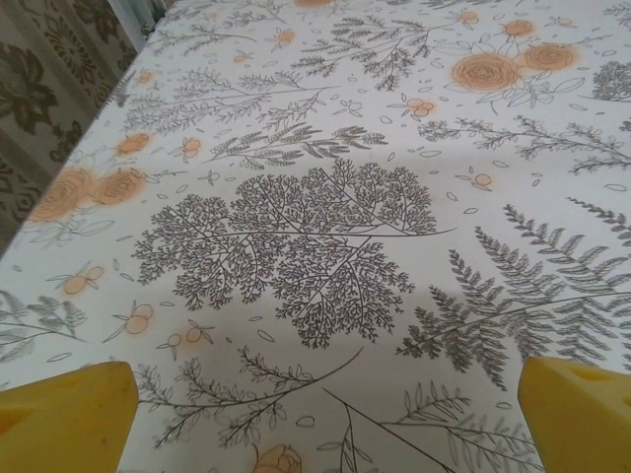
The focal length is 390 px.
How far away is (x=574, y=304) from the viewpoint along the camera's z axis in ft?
0.501

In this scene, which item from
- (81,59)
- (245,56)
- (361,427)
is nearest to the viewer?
(361,427)

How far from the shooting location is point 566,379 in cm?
8.0

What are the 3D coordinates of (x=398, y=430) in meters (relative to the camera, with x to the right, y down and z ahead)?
(0.029, 0.070, 0.137)

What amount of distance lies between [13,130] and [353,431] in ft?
1.107

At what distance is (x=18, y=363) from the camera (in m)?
0.178

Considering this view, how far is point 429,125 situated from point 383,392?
153mm

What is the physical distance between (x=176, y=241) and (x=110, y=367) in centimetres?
12.5

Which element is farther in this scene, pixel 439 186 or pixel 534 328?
pixel 439 186

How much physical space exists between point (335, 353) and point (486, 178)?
0.117 meters

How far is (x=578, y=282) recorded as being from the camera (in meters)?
0.158

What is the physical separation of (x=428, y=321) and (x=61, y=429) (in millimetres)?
128

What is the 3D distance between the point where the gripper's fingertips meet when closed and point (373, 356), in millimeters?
65

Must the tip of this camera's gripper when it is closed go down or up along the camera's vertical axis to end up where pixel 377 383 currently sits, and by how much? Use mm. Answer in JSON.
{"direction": "down", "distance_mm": 22}

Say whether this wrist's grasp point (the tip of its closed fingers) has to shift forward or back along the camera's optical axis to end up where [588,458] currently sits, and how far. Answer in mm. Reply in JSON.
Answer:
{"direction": "back", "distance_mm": 21}

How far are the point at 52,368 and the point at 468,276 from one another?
0.191 metres

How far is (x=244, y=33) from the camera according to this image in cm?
32.3

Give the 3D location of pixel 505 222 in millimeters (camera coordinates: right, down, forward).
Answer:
(87, -7, 179)

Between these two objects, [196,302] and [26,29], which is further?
[26,29]

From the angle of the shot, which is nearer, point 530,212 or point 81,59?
point 530,212

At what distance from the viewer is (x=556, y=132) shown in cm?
20.6

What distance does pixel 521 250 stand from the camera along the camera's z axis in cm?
17.0

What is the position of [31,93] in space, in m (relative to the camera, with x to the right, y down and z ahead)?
(-0.238, -0.119, 0.314)

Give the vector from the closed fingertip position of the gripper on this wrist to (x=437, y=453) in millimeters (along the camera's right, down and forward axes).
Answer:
(39, 40, 38)

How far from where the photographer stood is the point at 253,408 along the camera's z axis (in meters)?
0.150

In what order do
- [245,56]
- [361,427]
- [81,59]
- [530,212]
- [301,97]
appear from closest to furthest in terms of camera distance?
1. [361,427]
2. [530,212]
3. [301,97]
4. [245,56]
5. [81,59]

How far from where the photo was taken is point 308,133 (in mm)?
237
